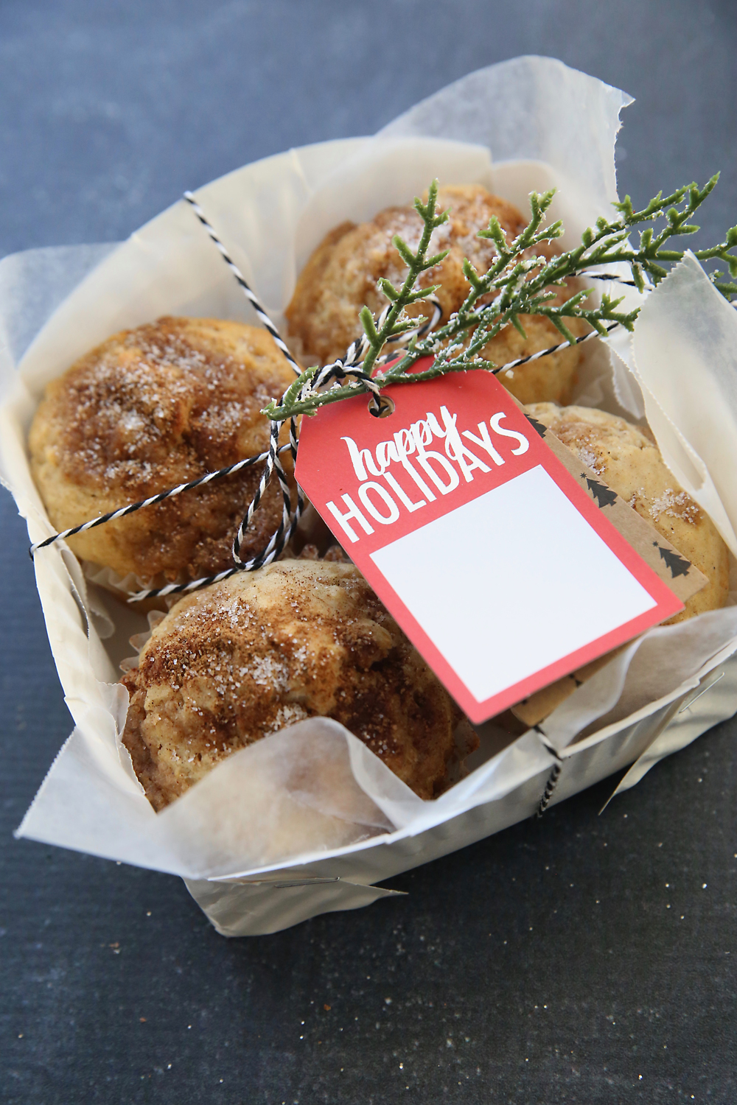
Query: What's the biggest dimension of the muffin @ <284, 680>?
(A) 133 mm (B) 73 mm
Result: (B) 73 mm
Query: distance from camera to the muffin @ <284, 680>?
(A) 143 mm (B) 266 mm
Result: (B) 266 mm
